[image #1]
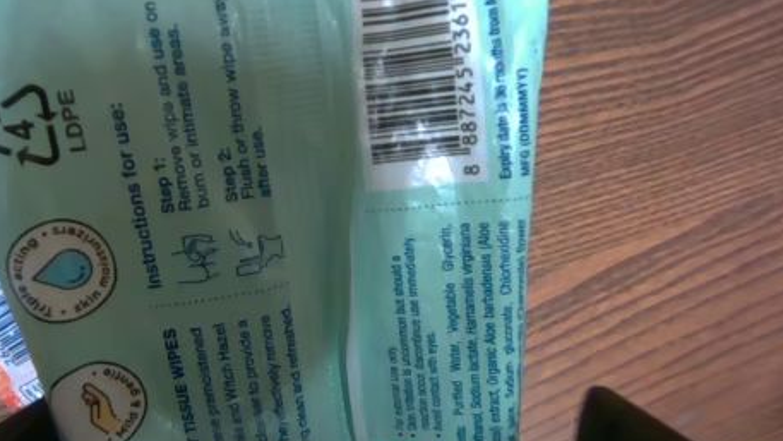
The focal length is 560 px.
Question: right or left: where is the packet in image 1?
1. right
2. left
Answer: 2

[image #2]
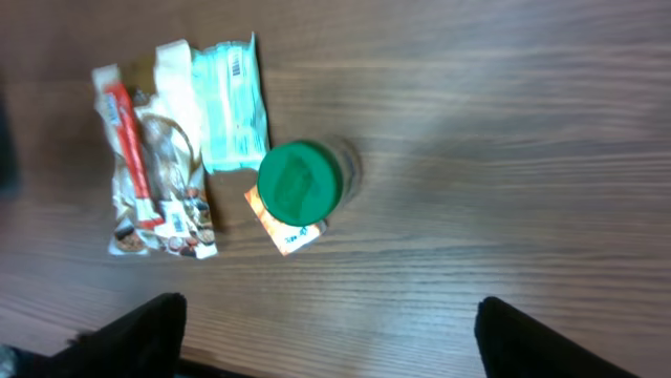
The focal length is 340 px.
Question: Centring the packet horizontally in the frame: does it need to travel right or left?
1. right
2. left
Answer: 1

